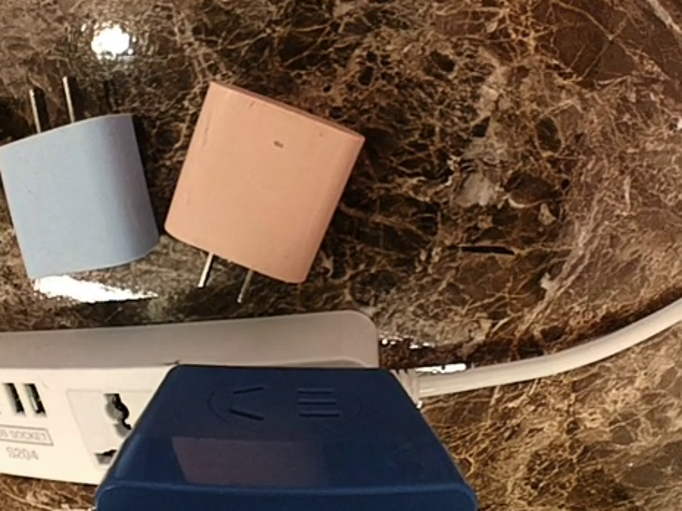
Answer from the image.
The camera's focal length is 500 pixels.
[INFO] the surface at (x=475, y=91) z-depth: 5.5 in
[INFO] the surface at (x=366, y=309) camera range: 6.3 in
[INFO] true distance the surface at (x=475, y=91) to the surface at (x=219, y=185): 3.1 in
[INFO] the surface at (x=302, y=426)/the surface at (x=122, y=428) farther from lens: the surface at (x=122, y=428)
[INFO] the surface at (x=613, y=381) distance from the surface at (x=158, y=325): 6.6 in
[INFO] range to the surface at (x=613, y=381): 6.6 in
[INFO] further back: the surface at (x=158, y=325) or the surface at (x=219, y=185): the surface at (x=158, y=325)
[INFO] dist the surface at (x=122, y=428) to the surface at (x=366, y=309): 3.5 in
